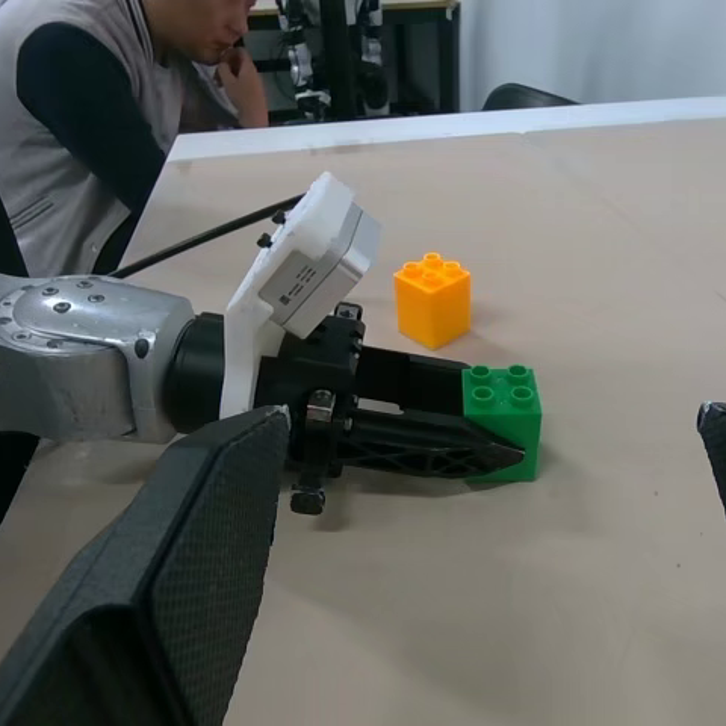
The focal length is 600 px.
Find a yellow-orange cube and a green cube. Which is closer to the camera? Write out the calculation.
Yellow-orange cube: at (434, 283), depth: about 30.8 cm
Green cube: at (501, 397), depth: about 23.5 cm
Depths: 23.5 < 30.8
Closer to the camera: green cube
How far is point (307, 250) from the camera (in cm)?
18.1
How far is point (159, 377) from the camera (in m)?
0.21
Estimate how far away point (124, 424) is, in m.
0.22
